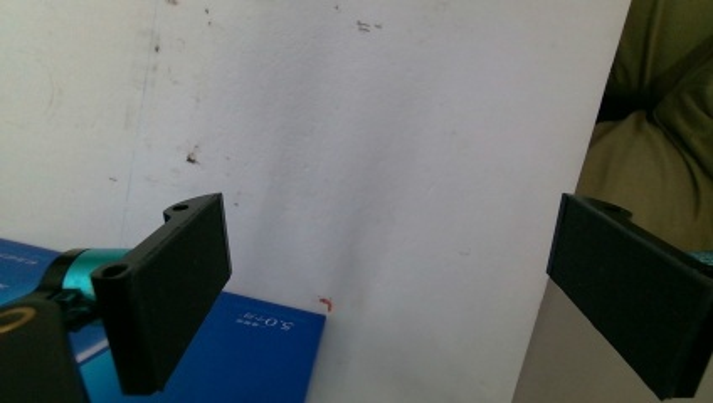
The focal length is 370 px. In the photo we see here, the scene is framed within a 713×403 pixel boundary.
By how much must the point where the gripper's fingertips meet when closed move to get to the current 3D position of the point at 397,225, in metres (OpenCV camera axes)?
(0.018, 0.009, 0.135)

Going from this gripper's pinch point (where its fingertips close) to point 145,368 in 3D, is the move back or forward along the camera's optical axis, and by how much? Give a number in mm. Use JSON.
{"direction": "back", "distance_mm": 47}

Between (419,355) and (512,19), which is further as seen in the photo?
(419,355)

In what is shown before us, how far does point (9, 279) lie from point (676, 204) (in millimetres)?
516

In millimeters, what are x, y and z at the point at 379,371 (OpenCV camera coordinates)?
(16, 122, 260)

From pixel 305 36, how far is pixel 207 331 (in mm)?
193

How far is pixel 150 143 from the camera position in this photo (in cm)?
24.7

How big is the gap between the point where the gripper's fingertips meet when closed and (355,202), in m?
0.135

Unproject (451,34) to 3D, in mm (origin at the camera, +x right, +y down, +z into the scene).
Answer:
(61, -108, 235)

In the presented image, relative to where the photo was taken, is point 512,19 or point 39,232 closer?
point 512,19

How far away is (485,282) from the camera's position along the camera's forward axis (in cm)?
25.2

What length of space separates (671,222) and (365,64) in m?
0.324

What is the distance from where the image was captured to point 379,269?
0.252 m

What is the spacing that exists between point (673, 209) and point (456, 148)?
0.253 metres

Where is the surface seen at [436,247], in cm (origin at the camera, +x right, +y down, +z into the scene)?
(5.4, 3.1, 25.0)

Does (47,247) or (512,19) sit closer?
(512,19)

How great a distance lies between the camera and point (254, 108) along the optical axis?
9.56 inches

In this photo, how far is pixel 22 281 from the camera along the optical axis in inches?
8.07

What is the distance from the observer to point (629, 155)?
0.364 m

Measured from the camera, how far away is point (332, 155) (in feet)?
0.803

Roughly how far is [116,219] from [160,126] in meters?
0.072

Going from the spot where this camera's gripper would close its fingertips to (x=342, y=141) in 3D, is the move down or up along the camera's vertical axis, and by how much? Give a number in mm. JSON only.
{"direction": "up", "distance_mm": 47}

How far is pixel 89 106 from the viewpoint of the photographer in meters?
0.246

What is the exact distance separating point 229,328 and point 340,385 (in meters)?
0.096

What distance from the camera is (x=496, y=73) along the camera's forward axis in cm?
23.7
